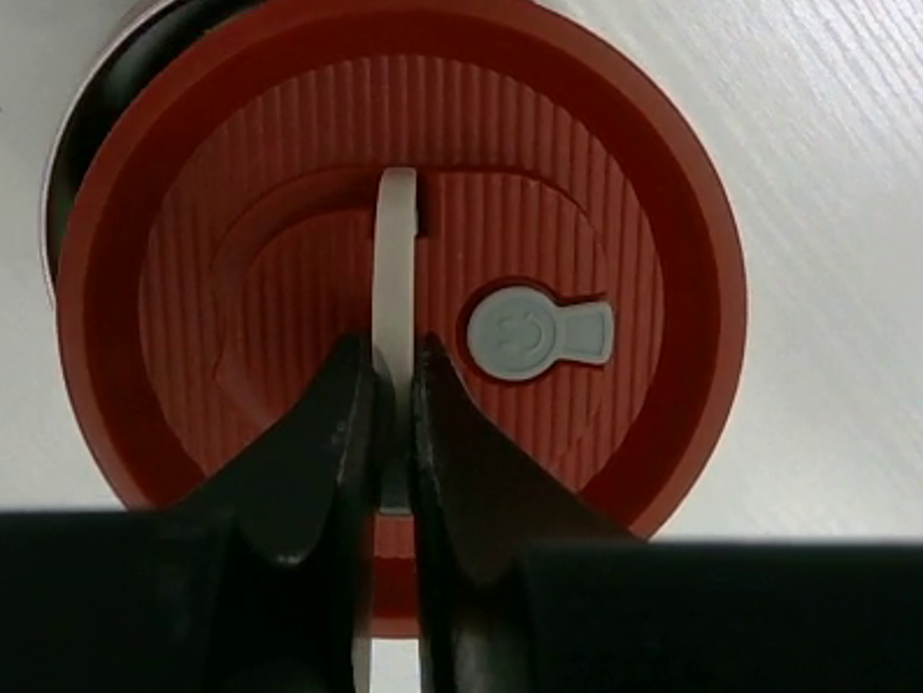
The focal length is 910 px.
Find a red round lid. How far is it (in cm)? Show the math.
Location: (215, 277)
Edge pixels: (69, 229), (742, 269)
Size in the image = √((742 − 69)² + (269 − 229)²) = 674 px
Real size ≈ 10.8 cm
Distance = focal length × real size ÷ size in the image = 910 × 10.8 ÷ 674 = 14.6 cm
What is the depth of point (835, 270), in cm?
22.6
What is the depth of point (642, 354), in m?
0.151
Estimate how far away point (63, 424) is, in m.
0.241
